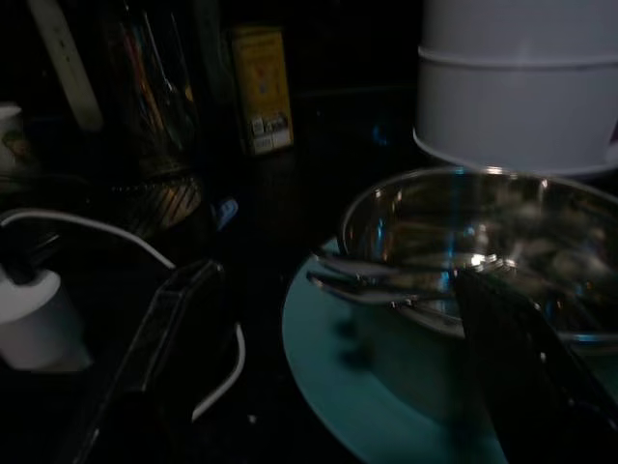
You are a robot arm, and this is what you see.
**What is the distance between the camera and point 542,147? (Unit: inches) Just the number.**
14.2

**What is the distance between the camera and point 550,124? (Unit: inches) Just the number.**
13.7

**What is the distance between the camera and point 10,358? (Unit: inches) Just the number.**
7.3

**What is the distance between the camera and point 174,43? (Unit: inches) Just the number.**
13.5

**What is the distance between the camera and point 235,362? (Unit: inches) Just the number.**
8.8

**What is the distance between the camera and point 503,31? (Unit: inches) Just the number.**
13.1

